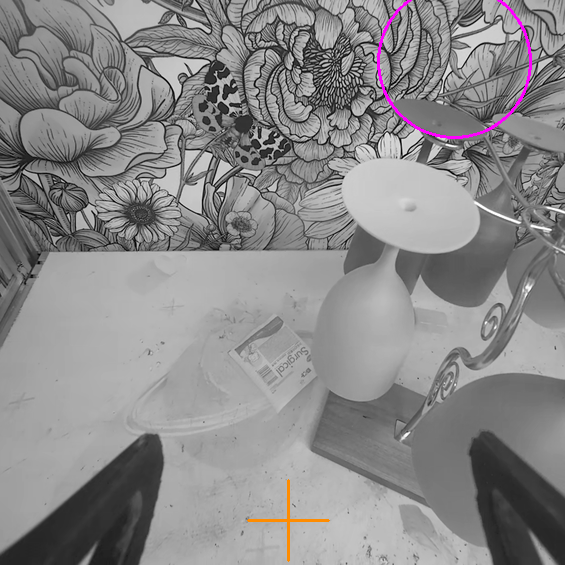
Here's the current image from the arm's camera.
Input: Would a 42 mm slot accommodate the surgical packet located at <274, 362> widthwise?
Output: No.
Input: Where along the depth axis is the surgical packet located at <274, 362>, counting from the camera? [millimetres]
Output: 461 mm.
